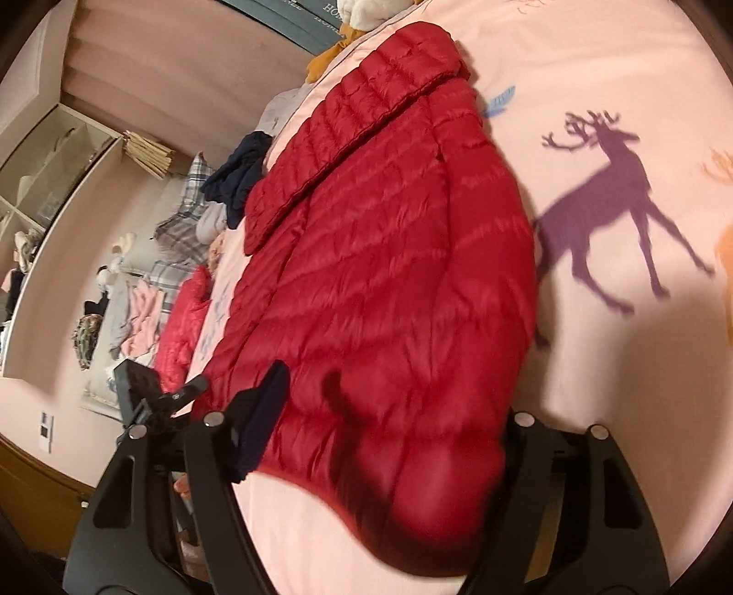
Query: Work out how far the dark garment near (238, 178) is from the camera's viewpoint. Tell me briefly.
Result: 0.737 metres or so.
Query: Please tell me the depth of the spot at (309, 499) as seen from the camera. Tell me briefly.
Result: About 0.142 metres.
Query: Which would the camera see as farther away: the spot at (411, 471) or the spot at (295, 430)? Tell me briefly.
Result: The spot at (295, 430), by depth.
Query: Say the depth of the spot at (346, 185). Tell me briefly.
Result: Maybe 0.233 metres.
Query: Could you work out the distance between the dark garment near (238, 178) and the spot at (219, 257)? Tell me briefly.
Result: Around 0.338 metres.
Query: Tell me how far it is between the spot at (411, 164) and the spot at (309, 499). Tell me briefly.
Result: About 0.228 metres, straight-line.
